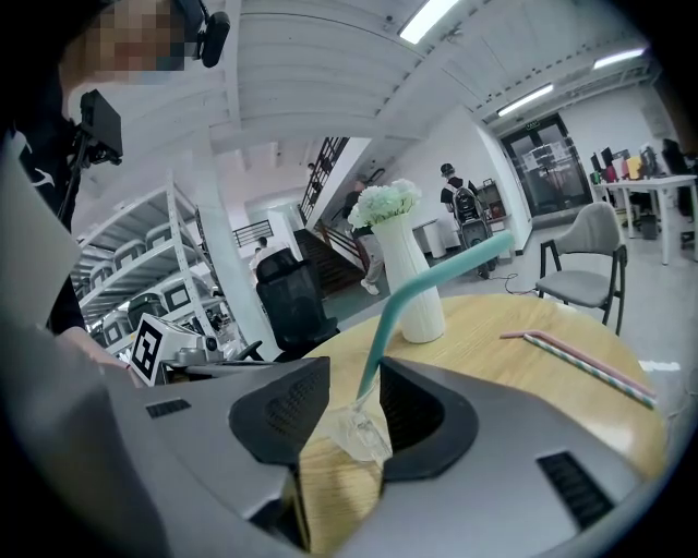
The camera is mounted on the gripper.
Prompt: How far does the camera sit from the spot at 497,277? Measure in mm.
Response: 1864

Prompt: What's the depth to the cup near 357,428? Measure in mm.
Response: 163

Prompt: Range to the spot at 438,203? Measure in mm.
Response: 3108

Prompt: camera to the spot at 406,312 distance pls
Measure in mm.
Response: 290

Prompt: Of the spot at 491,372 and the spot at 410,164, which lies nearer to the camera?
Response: spot at 491,372

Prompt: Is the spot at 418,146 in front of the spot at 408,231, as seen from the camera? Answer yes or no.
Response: No.

